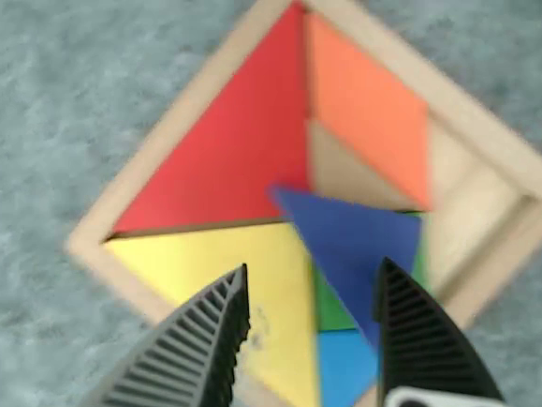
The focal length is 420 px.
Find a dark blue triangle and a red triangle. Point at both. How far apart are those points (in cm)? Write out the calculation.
Dark blue triangle: at (346, 236), depth ~ 13.2 cm
Red triangle: at (244, 145), depth ~ 13.7 cm
Difference across the image ~ 4.4 cm
Depth difference = 13.7 - 13.2 = 0.5 cm
Distance = sqrt(difference across the image**2 + depth difference**2) = sqrt(4.4**2 + 0.5**2) = 4.4 cm
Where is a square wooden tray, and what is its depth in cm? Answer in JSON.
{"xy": [503, 199], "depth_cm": 13.7}
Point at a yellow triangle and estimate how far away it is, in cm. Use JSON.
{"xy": [178, 263], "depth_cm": 14.1}
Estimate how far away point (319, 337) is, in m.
0.138
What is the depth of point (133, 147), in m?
0.148
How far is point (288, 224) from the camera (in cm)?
13.8
